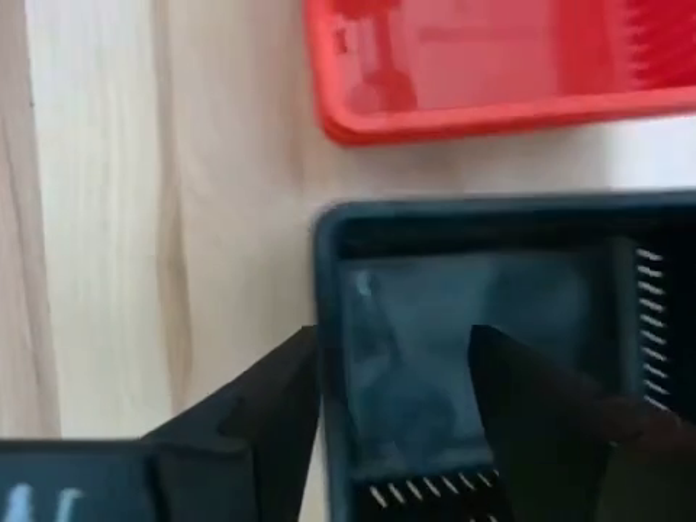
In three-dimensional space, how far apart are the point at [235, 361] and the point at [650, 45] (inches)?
I'd say 7.9 inches.
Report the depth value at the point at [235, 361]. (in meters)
Its depth is about 0.174 meters.
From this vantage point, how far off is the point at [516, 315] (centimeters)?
18.8 centimeters or so.
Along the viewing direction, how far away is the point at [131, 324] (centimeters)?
16.7 centimeters or so.
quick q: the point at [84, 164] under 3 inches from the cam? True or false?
false
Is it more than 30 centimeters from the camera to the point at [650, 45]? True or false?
false
